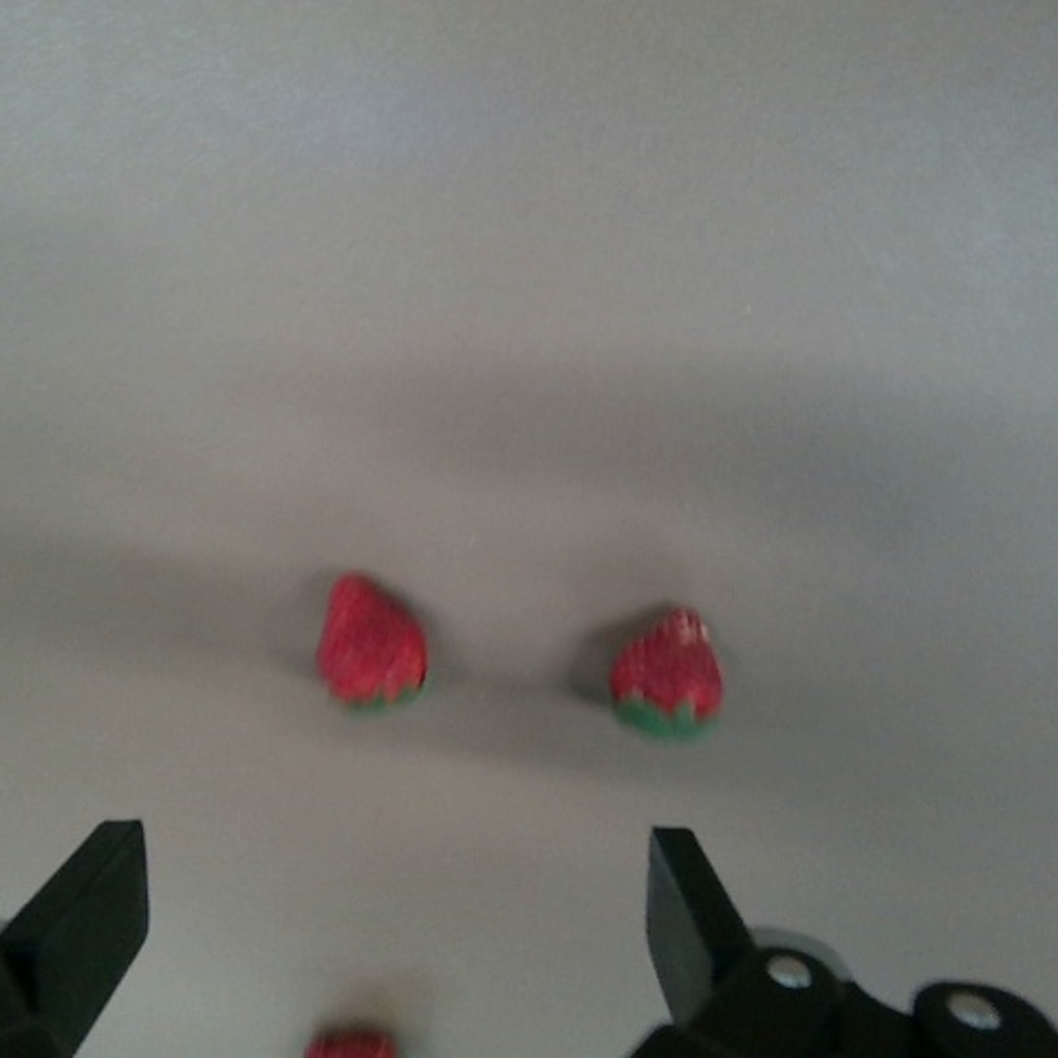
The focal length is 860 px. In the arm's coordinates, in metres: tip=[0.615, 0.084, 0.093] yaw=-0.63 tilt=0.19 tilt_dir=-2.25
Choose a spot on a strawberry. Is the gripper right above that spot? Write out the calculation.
Strawberry: at (664, 682)
Spot straight below the gripper: (421, 665)
Gap right in the image ≈ 0.066 m
Gap up in the image ≈ -0.004 m
Image right, in the arm's axes = (cos(yaw), sin(yaw)) = (cos(-0.63), sin(-0.63)) = (0.808, -0.589)
Image up, in the arm's axes = (-sin(yaw), cos(yaw)) = (0.589, 0.808)
Move = gap right · image right + gap up · image up = 0.066 · (0.808, -0.589) + (-0.004) · (0.589, 0.808) = (0.051, -0.042) m
New position = tip + move = (0.615, 0.084) + (0.051, -0.042) = (0.666, 0.042) m
Distance to move = √(0.051² + (-0.042)²) = 0.066 m
Lined up (within 0.02 m)? 0.066 ≥ 0.02, so no
